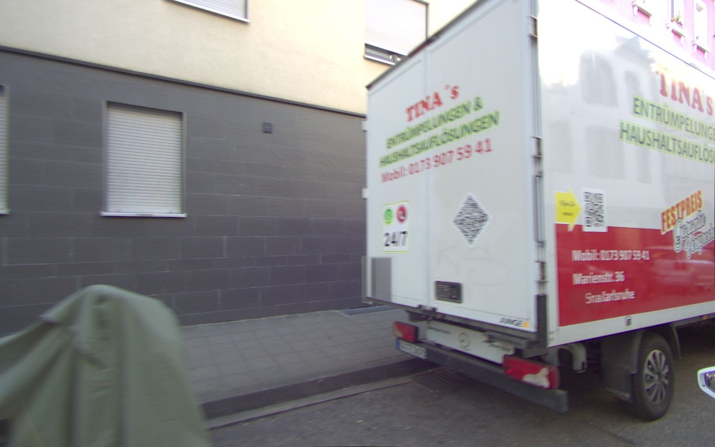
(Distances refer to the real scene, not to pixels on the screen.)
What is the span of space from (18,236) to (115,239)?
0.93 metres

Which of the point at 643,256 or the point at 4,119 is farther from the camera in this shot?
the point at 4,119

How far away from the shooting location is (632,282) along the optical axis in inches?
111

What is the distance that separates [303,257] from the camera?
598 centimetres

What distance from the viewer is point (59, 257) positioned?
440cm

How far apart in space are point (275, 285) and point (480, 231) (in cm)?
395

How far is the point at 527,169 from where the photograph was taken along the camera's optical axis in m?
2.32

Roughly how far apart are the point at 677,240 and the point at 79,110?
654 centimetres

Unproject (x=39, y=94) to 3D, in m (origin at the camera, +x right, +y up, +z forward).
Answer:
(-3.80, 1.49, 4.34)

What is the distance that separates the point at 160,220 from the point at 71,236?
3.19ft

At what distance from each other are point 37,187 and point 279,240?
2992 millimetres

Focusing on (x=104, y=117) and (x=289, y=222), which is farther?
(x=289, y=222)

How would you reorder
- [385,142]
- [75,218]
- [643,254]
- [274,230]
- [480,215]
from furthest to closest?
[274,230], [75,218], [385,142], [643,254], [480,215]

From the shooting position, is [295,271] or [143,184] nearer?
[143,184]

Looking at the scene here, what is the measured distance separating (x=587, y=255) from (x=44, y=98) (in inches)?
229

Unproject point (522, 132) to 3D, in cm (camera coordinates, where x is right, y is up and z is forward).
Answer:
(104, 58, 236)

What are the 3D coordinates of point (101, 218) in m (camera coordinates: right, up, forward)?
(-3.25, 0.09, 4.60)

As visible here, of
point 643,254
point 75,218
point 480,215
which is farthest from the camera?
point 75,218

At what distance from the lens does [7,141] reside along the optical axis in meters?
4.16

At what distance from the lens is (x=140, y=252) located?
482 cm

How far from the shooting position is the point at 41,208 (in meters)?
4.31

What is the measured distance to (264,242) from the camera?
5.68m

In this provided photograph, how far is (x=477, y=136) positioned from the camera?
8.76ft
